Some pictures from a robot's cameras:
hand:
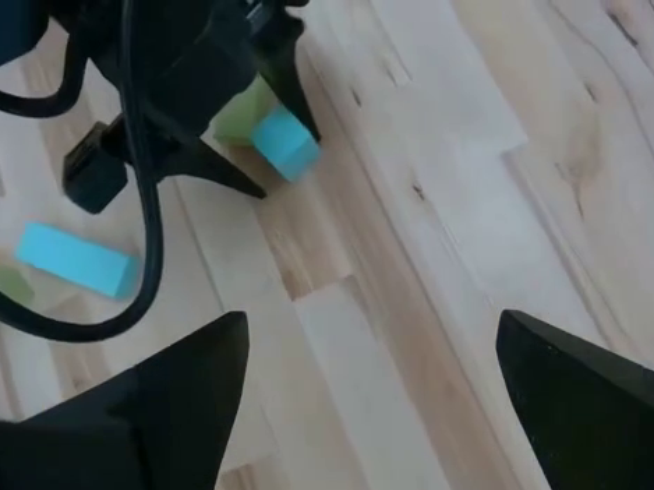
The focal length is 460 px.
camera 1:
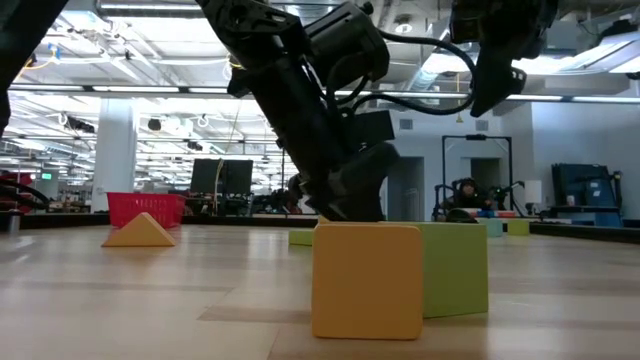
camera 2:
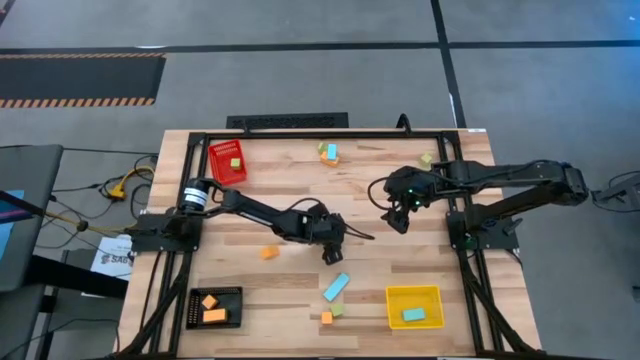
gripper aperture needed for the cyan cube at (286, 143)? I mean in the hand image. 39 millimeters
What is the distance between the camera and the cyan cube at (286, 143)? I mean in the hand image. 276 millimeters
